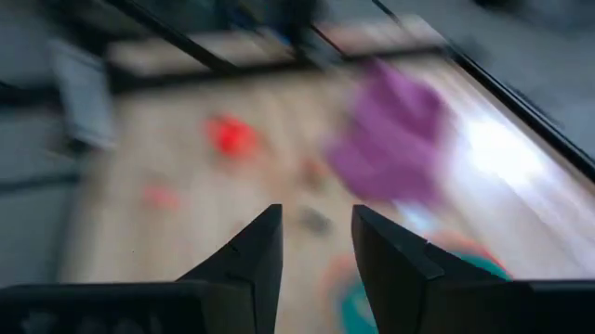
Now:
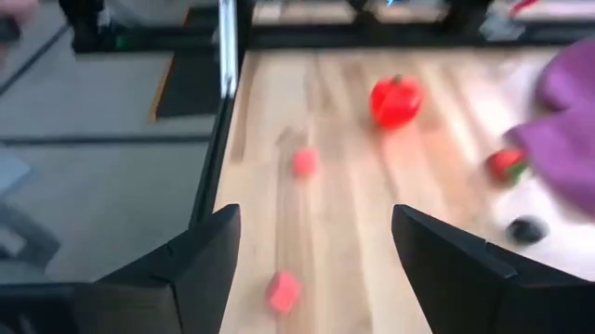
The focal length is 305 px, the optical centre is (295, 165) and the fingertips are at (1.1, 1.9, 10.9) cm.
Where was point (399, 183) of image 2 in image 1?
[237, 198]
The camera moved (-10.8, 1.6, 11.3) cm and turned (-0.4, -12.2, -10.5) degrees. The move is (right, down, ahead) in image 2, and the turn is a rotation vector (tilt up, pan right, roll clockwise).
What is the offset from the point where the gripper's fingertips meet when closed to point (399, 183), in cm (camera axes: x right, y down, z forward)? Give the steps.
Match in image 1: (237, 198)
Lens distortion: small
With the camera's turn undone = (237, 198) rotated by (0.4, 12.2, 10.5) degrees = (298, 190)
Parallax in x = 298 - 399 = -101 px
Pixels from centre = 298 - 295 = 3 px
Depth = (focal length * move right - pixels from centre * move ahead) / parallax = (305 * (-10.8) - 3 * 11.3) / (-101) = (-3294 - 33.9) / (-101) = -3327.9 / (-101) = 32.9 cm
Right of the camera = (x - centre x) * depth / focal length = (399 - 295) * 32.9 / 305 = 11.2 cm
Down from the camera = (y - centre y) * depth / focal length = (183 - 165) * 32.9 / 305 = 1.9 cm
Offset = (right, down, depth) - fingertips = (11.2, 1.9, 32.9) - (1.1, 1.9, 10.9) = (10.1, 0.0, 22.0) cm
If I closed now, would that point be between the fingertips? no
